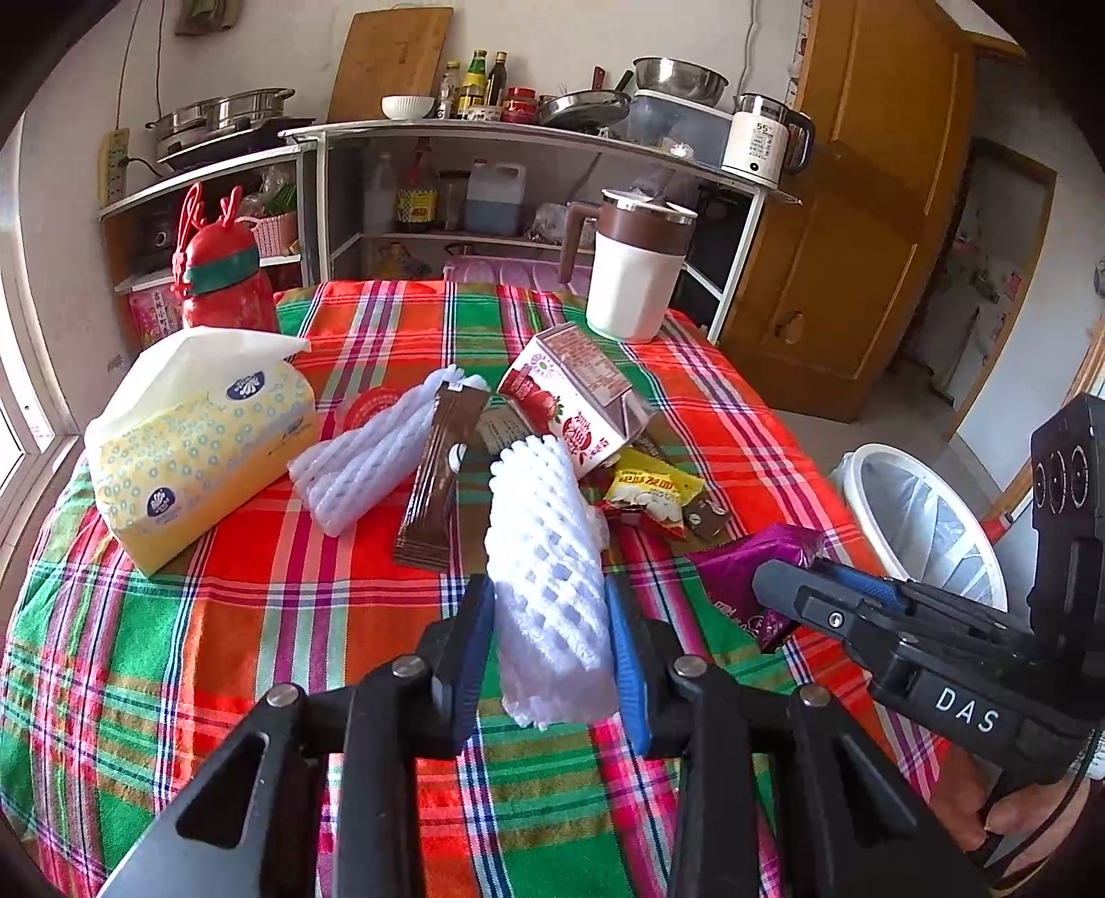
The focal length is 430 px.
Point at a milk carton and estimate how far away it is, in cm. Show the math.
Location: (581, 401)
Opposite edges: (525, 344), (622, 447)
Span in pixels = sqrt((622 - 525)^2 + (447 - 344)^2) = 141 px
Physical span ≈ 7.1 cm
Distance from the camera = focal length * physical span / span in pixels = 430 * 7.1 / 141 = 21.7 cm
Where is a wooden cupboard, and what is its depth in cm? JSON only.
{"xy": [864, 242], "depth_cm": 91.2}
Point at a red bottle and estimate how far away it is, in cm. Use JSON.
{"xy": [222, 277], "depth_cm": 20.1}
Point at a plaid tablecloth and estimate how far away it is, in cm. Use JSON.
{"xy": [228, 622], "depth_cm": 14.3}
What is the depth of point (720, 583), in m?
0.153
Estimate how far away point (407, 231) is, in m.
1.010
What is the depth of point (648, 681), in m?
0.074
